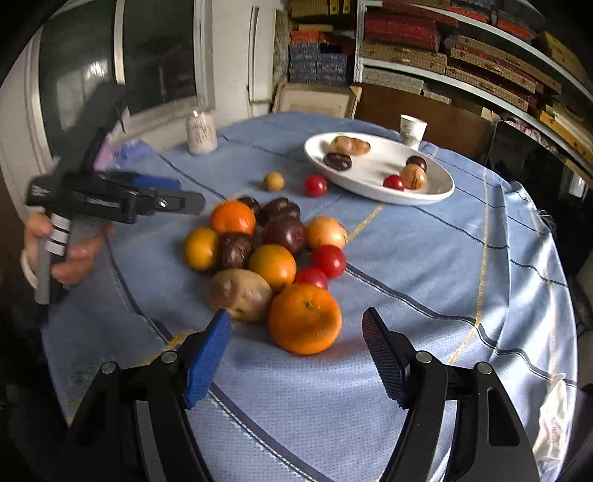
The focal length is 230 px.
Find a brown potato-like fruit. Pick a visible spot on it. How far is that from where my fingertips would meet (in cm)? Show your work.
Where the fingertips would meet: pixel (300, 315), depth ≈ 12.9 cm
Brown potato-like fruit: pixel (241, 293), depth ≈ 13.9 cm
Ahead = object depth − fingertip depth = 13.9 − 12.9 = 1.0 cm
Right of the fingertips ≈ -3.7 cm
Down from the fingertips ≈ -1.1 cm
Distance = √(ahead² + right² + down²) = √(1.0² + (-3.7)² + (-1.1)²) = 4.0 cm
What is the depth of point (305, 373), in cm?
13.3
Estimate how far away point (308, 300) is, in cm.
13.6
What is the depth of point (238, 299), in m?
0.138
